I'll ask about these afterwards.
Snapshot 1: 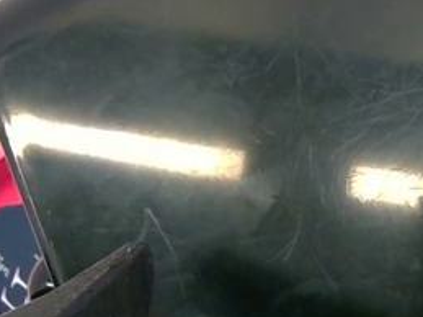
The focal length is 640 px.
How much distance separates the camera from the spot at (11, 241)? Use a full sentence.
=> In this image, the depth of the spot at (11, 241) is roughly 0.321 meters.
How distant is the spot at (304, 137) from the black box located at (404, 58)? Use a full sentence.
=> In the real scene, the black box located at (404, 58) and the spot at (304, 137) are separated by 0.032 meters, point to point.
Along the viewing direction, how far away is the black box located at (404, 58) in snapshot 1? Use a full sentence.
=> The distance from the camera to the black box located at (404, 58) in snapshot 1 comes out to 0.155 meters.
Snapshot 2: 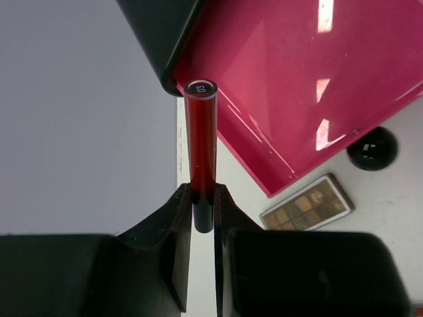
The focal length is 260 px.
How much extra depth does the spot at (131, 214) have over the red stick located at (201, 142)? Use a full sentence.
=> The front-to-back separation from the red stick located at (201, 142) back to the spot at (131, 214) is 0.404 meters.
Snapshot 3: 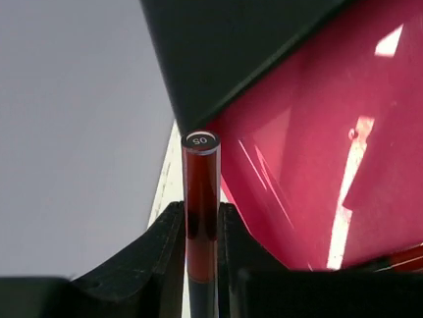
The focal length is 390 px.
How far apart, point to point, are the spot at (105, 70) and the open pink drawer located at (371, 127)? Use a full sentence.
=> The vector from the spot at (105, 70) to the open pink drawer located at (371, 127) has a length of 0.340 meters.
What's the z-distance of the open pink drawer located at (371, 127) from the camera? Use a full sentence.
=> From the lens, the open pink drawer located at (371, 127) is about 0.222 meters away.
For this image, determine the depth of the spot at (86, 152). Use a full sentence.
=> The spot at (86, 152) has a depth from the camera of 0.481 meters.
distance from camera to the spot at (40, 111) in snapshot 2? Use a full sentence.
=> The camera sees the spot at (40, 111) in snapshot 2 at a depth of 0.382 meters.
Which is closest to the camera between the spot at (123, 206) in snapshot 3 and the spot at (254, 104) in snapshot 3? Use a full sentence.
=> Comparing the spot at (123, 206) in snapshot 3 with the spot at (254, 104) in snapshot 3, the nearer to the camera is the spot at (254, 104) in snapshot 3.
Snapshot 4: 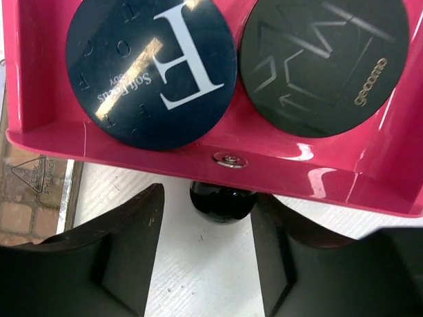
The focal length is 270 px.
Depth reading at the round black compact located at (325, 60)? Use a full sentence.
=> By my estimate, the round black compact located at (325, 60) is 0.099 meters from the camera.
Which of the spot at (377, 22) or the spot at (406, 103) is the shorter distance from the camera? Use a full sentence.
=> Comparing how far the spot at (377, 22) and the spot at (406, 103) are from the camera, the nearer is the spot at (377, 22).
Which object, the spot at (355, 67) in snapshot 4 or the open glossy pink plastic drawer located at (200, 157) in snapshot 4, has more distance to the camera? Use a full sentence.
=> Ranking the spot at (355, 67) in snapshot 4 and the open glossy pink plastic drawer located at (200, 157) in snapshot 4 by depth, the farther comes out as the open glossy pink plastic drawer located at (200, 157) in snapshot 4.
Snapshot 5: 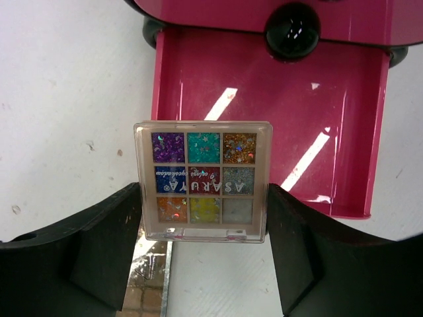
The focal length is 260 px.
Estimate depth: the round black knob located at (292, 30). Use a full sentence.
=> From the lens, the round black knob located at (292, 30) is about 0.131 meters away.
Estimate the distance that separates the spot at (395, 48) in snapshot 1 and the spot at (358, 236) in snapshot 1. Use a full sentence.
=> Going straight from the spot at (395, 48) in snapshot 1 to the spot at (358, 236) in snapshot 1 covers 0.048 meters.
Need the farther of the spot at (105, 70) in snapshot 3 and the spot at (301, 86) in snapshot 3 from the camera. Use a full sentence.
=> Of the pair the spot at (105, 70) in snapshot 3 and the spot at (301, 86) in snapshot 3, the one farther out is the spot at (105, 70) in snapshot 3.
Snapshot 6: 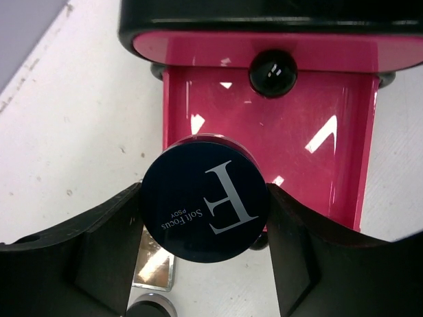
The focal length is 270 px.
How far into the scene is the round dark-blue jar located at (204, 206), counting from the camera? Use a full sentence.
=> Measured from the camera, the round dark-blue jar located at (204, 206) is 0.127 meters away.
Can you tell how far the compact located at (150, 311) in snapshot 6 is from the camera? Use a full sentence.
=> From the lens, the compact located at (150, 311) in snapshot 6 is about 0.298 meters away.
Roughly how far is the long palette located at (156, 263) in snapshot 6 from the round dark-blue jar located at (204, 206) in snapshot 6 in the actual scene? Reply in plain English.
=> Straight-line distance, the long palette located at (156, 263) in snapshot 6 to the round dark-blue jar located at (204, 206) in snapshot 6: 0.225 meters.
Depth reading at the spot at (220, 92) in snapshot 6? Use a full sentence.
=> In camera coordinates, the spot at (220, 92) in snapshot 6 has a depth of 0.250 meters.
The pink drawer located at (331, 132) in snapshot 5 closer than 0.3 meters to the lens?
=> Yes.
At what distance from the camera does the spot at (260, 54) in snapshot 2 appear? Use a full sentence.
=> The distance between the lens and the spot at (260, 54) in snapshot 2 is 0.209 meters.
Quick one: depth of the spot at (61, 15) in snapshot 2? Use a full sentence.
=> The distance between the lens and the spot at (61, 15) in snapshot 2 is 0.373 meters.
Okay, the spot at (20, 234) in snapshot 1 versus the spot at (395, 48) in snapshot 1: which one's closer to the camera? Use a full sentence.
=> Checking the spot at (20, 234) in snapshot 1 against the spot at (395, 48) in snapshot 1, the one with less depth is the spot at (395, 48) in snapshot 1.
